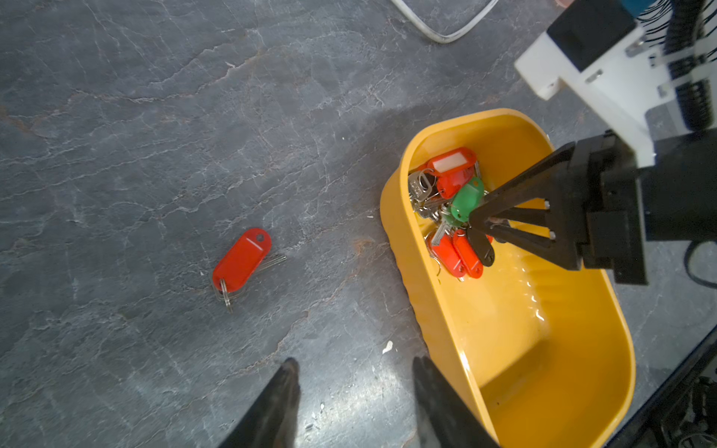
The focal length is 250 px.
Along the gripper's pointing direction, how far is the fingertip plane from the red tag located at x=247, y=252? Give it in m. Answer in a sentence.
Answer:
The remaining forward travel before the fingers are even with the red tag located at x=247, y=252 is 0.095 metres.
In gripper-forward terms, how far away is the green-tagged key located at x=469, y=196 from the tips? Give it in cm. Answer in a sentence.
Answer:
To be level with the green-tagged key located at x=469, y=196, the gripper must still advance 16.4 centimetres.
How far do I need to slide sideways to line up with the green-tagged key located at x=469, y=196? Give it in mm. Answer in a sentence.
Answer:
With respect to the gripper tips, the lateral displacement of the green-tagged key located at x=469, y=196 is 108 millimetres to the right.
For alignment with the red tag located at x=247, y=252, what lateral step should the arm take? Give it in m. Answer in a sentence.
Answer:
The sideways correction needed to align the end effector with the red tag located at x=247, y=252 is 0.080 metres to the left.
